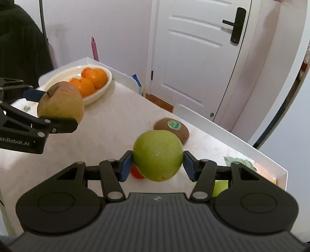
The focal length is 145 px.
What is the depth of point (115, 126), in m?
0.270
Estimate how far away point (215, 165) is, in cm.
8.7
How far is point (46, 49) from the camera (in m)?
0.511
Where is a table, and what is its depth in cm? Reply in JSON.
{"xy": [116, 126], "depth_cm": 27.2}
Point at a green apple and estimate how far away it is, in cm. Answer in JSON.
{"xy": [158, 155], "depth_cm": 11.6}
